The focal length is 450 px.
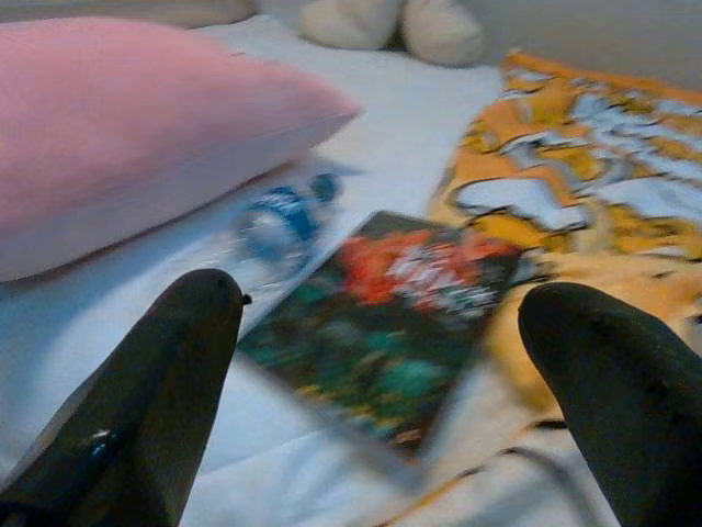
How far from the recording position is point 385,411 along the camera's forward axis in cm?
25.3

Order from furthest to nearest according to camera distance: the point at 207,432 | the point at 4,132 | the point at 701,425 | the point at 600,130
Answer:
the point at 600,130, the point at 4,132, the point at 207,432, the point at 701,425

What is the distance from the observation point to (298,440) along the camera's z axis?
258 millimetres

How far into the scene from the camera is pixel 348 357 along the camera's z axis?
283 mm

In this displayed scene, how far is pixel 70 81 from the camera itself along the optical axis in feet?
1.00

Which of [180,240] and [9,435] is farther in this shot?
[180,240]

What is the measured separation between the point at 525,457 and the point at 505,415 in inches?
1.90

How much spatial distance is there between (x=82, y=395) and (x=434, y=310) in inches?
10.53

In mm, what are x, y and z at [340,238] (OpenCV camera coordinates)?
(-10, -21, 399)

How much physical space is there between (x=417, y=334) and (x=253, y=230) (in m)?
0.15

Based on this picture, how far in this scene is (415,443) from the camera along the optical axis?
23.7cm

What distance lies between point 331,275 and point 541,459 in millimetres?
190

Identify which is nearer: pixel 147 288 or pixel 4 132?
pixel 4 132

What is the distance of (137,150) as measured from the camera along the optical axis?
309mm

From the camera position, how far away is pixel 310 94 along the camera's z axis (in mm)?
440

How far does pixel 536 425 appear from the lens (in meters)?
0.23

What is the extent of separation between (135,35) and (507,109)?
57.9 centimetres

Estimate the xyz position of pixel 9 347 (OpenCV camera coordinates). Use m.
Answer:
(-0.227, 0.056, 0.292)

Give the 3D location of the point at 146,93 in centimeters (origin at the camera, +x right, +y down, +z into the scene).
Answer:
(-15.4, -12.6, 32.8)

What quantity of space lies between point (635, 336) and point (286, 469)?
22.4 centimetres

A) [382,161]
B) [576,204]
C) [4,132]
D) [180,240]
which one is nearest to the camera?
[4,132]

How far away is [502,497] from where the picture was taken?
0.21m

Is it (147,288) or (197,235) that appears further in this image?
(197,235)
